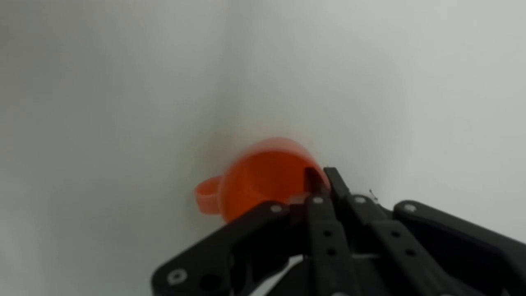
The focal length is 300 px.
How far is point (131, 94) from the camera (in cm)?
17.2
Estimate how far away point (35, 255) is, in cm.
21.8
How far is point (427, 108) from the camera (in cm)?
17.5
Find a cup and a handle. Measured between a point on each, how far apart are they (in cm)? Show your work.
Cup: at (264, 176), depth ≈ 18.1 cm
Handle: at (205, 191), depth ≈ 17.7 cm
Gap across the image ≈ 3.5 cm
Depth gap = 18.1 - 17.7 = 0.4 cm
Straight-line distance = √(gap across the image² + depth gap²) = √(3.5² + 0.4²) = 3.5 cm
